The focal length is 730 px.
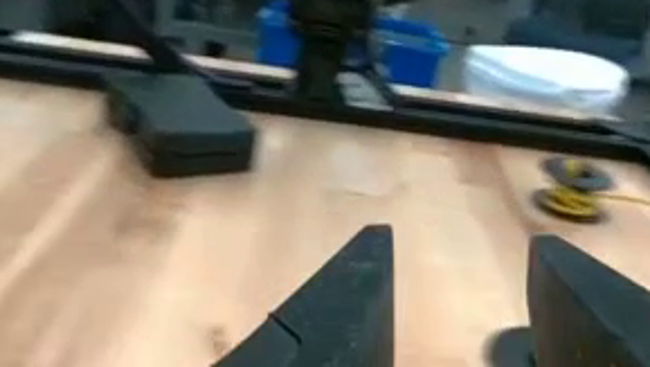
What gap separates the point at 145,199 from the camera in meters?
0.55

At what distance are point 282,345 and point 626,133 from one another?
818mm

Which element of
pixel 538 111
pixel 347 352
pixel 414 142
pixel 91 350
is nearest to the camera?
pixel 347 352

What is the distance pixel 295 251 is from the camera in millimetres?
504

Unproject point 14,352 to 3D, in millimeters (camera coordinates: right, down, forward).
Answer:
(-150, 82, 378)

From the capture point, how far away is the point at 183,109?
2.042 feet

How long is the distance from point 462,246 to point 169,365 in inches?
9.66

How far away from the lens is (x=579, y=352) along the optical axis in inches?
3.26

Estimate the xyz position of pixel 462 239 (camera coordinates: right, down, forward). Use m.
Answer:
(0.106, 0.043, 0.554)

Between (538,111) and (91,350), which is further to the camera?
(538,111)

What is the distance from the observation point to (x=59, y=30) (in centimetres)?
276.0

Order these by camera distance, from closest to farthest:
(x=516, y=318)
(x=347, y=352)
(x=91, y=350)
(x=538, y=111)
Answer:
(x=347, y=352), (x=91, y=350), (x=516, y=318), (x=538, y=111)

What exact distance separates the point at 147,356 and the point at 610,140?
586mm

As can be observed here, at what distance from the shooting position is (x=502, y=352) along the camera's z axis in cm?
36.8

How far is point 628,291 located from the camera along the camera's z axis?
0.08 meters

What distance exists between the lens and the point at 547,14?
3001 mm

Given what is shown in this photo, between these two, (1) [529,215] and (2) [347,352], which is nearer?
(2) [347,352]

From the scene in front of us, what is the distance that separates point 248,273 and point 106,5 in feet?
1.22

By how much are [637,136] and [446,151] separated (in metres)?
0.25

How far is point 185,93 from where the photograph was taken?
662mm

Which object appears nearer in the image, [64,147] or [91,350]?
[91,350]

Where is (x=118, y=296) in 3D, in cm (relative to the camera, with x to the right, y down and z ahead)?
(-11.6, 6.3, 43.2)

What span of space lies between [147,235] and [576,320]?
44.0 centimetres
